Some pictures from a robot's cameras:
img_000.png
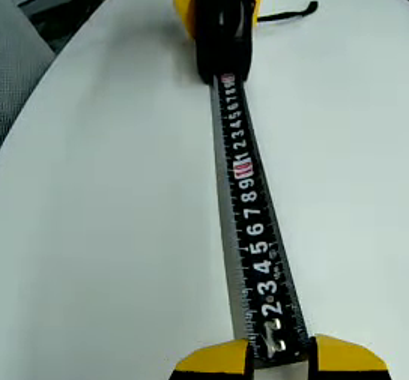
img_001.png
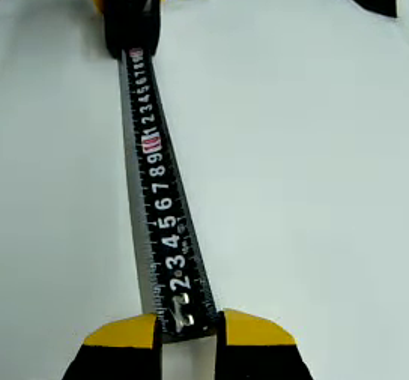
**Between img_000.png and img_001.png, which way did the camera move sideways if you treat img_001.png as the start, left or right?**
Left.

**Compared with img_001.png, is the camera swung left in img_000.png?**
Yes.

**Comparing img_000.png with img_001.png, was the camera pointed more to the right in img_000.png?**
No.

